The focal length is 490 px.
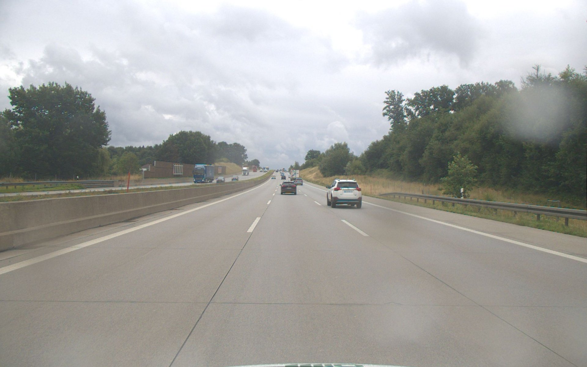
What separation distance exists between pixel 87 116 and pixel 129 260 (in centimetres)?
6741

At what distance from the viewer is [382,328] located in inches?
207

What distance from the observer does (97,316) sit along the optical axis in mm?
5502

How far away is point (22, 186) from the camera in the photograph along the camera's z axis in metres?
45.6

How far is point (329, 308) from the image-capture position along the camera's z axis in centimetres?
605

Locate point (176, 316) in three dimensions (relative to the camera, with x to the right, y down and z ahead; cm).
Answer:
(-137, 147, 557)

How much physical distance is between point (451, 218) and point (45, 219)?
15996mm

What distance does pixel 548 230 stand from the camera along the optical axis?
16.8m

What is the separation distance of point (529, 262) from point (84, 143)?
7026 cm

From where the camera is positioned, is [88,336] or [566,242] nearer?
[88,336]

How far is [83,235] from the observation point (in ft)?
44.3

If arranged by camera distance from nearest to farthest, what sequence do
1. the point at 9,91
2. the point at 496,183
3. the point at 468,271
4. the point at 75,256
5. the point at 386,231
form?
the point at 468,271 → the point at 75,256 → the point at 386,231 → the point at 496,183 → the point at 9,91

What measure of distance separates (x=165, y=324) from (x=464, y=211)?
22.7m

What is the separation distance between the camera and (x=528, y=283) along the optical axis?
25.3 ft

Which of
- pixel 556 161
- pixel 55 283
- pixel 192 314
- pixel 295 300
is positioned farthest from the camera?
pixel 556 161

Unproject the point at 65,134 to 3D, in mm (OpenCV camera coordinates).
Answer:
(-34343, -6524, 72950)

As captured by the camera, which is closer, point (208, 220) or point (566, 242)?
point (566, 242)

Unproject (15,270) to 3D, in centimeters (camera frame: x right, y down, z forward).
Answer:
(-470, 142, 820)

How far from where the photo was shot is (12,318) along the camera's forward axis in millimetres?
5454

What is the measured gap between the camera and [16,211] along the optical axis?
36.7 ft

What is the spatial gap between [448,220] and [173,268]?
47.5 feet

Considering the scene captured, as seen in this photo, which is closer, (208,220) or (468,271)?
(468,271)

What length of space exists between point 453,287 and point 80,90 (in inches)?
2913
